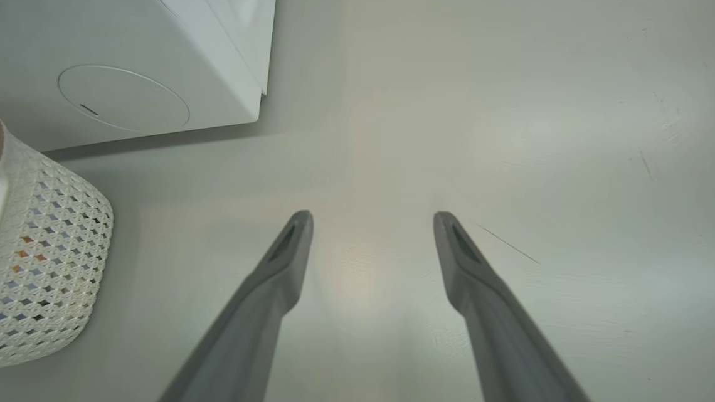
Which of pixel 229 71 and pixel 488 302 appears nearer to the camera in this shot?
pixel 488 302

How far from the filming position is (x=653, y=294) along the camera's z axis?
0.832ft

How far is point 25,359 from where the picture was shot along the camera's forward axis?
267 mm

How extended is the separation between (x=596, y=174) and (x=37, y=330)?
55.5 centimetres

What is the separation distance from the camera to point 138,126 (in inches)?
14.02

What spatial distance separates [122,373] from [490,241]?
1.274 feet

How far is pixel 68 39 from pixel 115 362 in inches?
11.75

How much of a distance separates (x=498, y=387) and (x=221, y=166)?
0.385 metres

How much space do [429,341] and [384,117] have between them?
0.255 m

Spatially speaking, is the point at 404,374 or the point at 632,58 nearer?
the point at 404,374

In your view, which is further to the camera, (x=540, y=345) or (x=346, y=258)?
(x=346, y=258)

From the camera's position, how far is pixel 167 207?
0.367 meters

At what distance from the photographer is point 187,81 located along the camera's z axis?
0.294 m

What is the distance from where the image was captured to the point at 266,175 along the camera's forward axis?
1.205 feet

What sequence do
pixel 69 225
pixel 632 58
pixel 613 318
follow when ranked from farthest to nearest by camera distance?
pixel 632 58
pixel 69 225
pixel 613 318

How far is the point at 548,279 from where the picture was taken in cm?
27.4

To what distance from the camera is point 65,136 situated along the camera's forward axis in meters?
0.365

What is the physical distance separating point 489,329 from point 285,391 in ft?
0.845

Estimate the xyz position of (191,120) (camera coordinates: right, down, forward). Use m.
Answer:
(-0.189, -0.091, 0.351)

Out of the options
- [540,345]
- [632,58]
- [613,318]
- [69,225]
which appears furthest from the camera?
[632,58]

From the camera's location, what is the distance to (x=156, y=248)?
34.5 centimetres

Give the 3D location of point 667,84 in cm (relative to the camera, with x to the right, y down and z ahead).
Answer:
(35.3, -13.4, 33.9)

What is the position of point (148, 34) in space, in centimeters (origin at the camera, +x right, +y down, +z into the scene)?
(-16.5, -13.1, 24.3)
